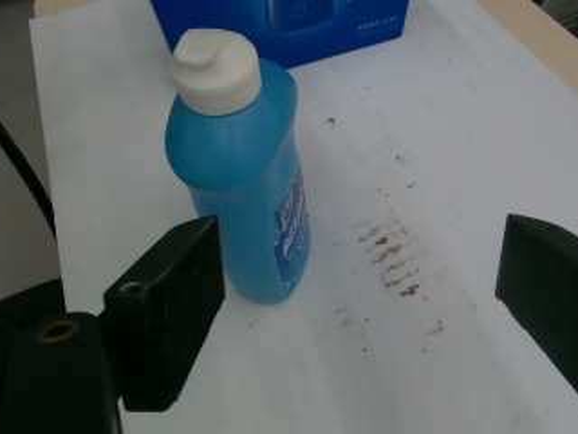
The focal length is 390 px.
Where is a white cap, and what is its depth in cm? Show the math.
Position in the image: (214, 64)
Endpoints: (172, 72), (259, 72)
Size in the image = 259 - 172 = 87 px
Real size ≈ 3.0 cm
Distance from the camera = focal length · real size / size in the image = 390 · 3.0 / 87 = 13.4 cm
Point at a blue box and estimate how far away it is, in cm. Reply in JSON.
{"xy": [300, 31], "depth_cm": 38.6}
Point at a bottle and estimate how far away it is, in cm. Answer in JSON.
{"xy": [230, 145], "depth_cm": 15.4}
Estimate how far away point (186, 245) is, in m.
0.083
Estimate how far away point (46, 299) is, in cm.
40.6
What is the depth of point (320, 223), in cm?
32.5
